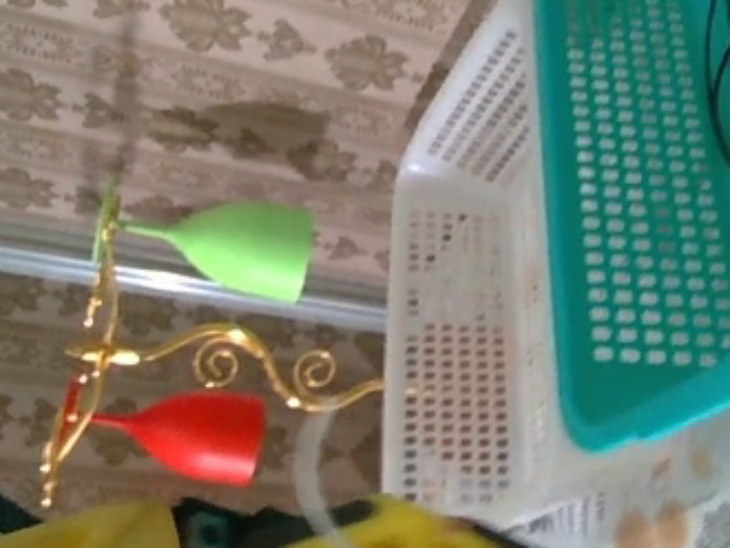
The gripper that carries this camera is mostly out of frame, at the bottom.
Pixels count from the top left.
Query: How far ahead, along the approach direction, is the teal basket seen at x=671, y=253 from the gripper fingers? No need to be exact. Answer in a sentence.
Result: Moving straight along its axis, the tool tip reaches the level of the teal basket seen at x=671, y=253 after 34 cm.
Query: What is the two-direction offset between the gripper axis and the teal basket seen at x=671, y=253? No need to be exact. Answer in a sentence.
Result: Aligning the claw with the teal basket seen at x=671, y=253 in the end effector's frame takes 11 cm right and 14 cm down.
